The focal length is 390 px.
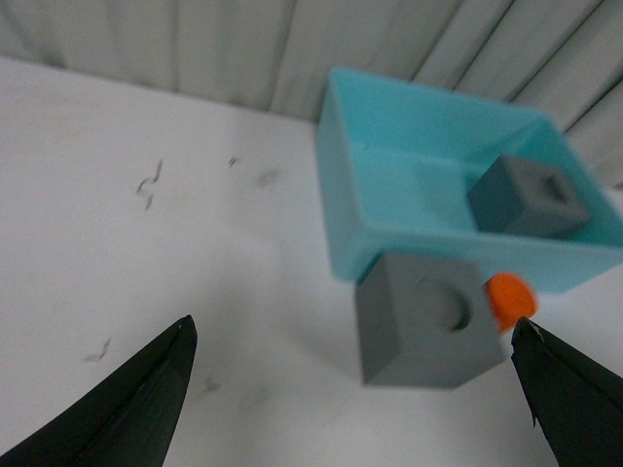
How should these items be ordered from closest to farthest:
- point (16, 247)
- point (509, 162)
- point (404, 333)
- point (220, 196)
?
point (404, 333), point (16, 247), point (220, 196), point (509, 162)

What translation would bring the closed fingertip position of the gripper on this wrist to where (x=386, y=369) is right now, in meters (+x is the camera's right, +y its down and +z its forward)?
(0.051, 0.081, 0.203)

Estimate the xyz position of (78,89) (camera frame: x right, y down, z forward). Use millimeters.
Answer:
(-287, -185, 474)

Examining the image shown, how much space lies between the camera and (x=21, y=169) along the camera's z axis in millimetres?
384

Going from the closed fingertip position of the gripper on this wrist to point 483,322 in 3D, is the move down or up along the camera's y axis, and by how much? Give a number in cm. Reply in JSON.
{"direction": "down", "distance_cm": 4.5}

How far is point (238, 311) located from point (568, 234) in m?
0.392

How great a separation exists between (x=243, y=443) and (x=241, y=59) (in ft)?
1.355

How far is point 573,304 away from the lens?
462 millimetres

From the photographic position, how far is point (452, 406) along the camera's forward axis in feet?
1.128

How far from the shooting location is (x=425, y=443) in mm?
318

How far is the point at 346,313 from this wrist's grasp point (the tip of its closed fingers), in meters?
0.279

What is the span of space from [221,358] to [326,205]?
7.78 inches

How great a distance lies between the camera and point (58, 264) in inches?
13.17

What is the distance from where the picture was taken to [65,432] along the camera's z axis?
0.206ft

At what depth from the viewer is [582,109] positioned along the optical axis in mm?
536

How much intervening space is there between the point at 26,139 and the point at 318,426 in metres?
0.411

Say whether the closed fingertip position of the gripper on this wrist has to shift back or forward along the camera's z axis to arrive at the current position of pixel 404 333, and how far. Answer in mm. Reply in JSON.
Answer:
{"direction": "forward", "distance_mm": 186}

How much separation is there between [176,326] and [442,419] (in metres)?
0.313

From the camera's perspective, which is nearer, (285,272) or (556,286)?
(285,272)

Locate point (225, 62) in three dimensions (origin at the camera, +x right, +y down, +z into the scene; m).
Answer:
(-0.105, -0.215, 0.471)

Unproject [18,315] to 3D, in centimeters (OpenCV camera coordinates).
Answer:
(-22.9, 6.0, 30.1)

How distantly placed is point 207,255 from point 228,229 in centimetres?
3.9

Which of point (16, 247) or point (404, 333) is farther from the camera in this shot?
point (16, 247)

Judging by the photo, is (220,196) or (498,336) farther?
(220,196)

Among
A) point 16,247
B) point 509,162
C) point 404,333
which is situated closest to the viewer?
point 404,333

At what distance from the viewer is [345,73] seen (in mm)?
450

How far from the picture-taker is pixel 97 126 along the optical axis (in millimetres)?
443
